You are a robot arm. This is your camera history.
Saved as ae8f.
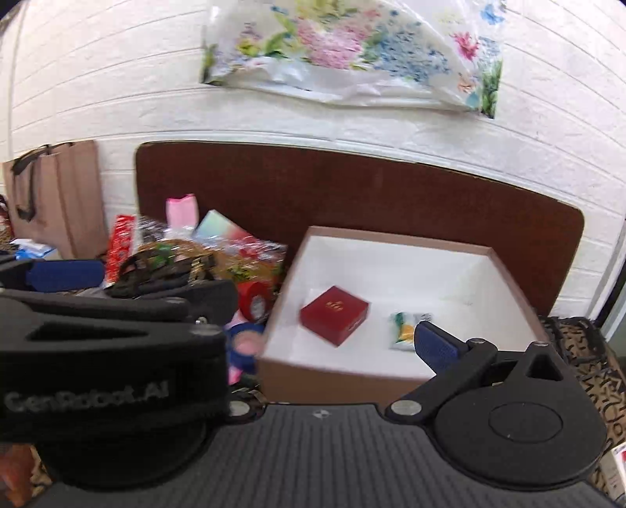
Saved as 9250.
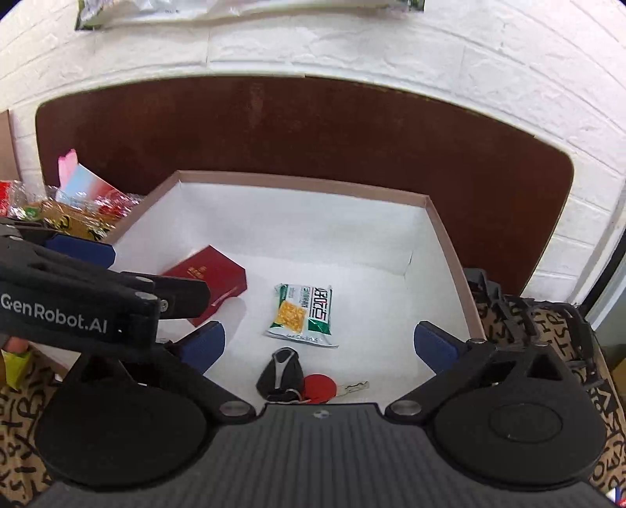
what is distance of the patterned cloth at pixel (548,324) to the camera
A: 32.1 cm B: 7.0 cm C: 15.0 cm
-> A
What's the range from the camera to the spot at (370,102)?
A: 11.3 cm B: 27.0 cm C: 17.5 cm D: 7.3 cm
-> B
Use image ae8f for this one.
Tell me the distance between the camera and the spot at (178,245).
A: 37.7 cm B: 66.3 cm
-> A
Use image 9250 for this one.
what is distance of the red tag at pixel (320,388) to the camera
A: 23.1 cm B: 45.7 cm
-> A
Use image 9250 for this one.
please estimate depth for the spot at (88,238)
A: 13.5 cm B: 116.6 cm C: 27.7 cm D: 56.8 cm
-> C
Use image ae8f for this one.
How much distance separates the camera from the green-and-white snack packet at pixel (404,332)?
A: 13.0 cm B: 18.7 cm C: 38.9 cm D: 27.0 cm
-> C
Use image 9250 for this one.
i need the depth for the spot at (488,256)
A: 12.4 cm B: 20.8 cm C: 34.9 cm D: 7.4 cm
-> C
